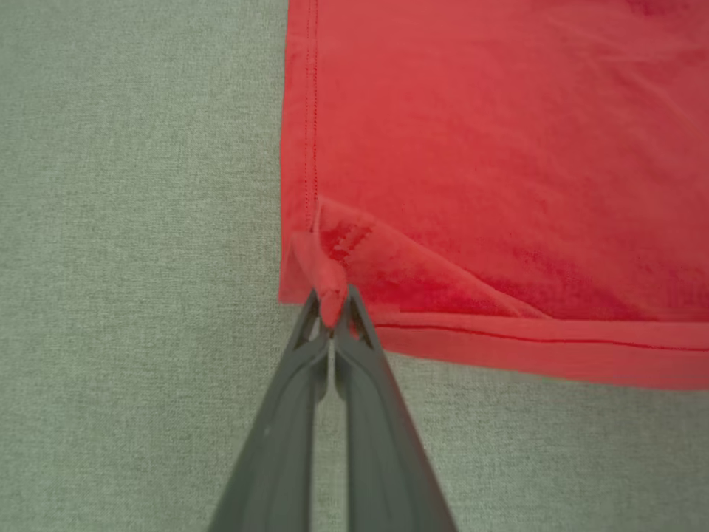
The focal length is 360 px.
Check whether the distance from the camera to pixel (232, 157) is below 8.2 centimeters. (yes/no)
Answer:
no
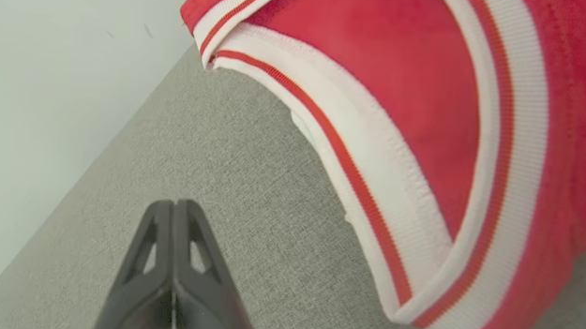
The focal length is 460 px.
Check whether the distance from the camera to pixel (331, 40) is below 36 centimeters. (yes/no)
Answer:
yes
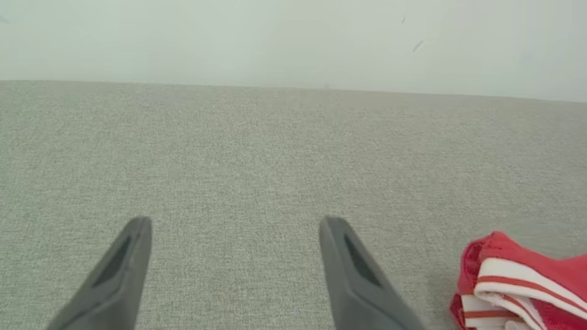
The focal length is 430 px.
Check whether the distance from the camera to pixel (23, 87) is below 60 centimeters. (yes/no)
Answer:
yes
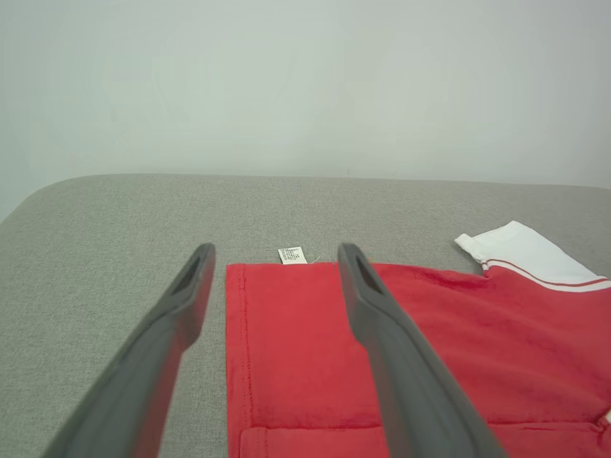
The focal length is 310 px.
Check whether the distance from the camera to pixel (244, 25) is below 21 centimeters. (yes/no)
Answer:
no
